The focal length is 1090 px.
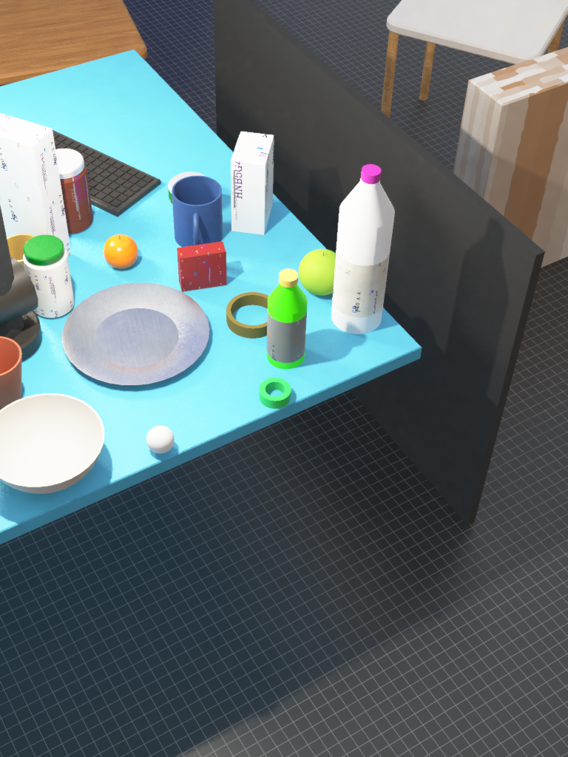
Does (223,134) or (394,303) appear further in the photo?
(223,134)

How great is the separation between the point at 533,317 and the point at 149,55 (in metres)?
1.695

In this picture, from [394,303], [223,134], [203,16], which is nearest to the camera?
[394,303]

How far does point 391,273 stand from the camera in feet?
7.498

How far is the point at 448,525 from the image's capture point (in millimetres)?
2405

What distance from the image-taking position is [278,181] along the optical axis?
259.0 cm

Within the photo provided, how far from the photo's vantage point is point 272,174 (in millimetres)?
2044

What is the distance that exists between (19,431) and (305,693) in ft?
2.730

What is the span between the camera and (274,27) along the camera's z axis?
2.335 m

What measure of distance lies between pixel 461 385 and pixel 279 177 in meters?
0.721

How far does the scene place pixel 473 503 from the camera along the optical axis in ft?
7.713

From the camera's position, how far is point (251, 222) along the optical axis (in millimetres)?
2028

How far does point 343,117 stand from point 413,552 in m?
0.934

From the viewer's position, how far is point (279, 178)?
101.61 inches

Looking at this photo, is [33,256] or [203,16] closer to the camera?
[33,256]

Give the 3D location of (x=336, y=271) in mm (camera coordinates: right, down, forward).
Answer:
(88, -178, 1805)

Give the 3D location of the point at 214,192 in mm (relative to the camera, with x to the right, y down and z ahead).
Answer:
(-127, -343, 2003)
